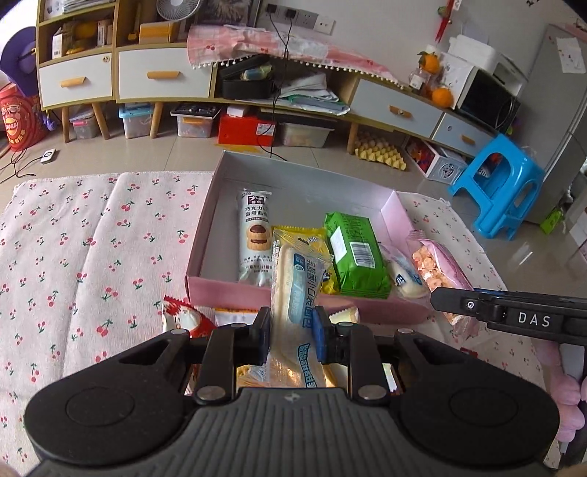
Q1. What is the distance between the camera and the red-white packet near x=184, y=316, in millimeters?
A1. Approximately 200 millimeters.

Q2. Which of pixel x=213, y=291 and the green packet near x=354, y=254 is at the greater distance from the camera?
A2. The green packet near x=354, y=254.

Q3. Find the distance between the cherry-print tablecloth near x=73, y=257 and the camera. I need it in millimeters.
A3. Approximately 220 millimeters.

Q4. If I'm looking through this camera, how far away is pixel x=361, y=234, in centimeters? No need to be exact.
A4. Approximately 28 centimeters.

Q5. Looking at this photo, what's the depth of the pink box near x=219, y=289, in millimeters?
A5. Approximately 207 millimeters.

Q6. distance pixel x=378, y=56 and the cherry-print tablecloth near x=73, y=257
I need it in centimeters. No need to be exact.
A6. Approximately 136 centimeters.

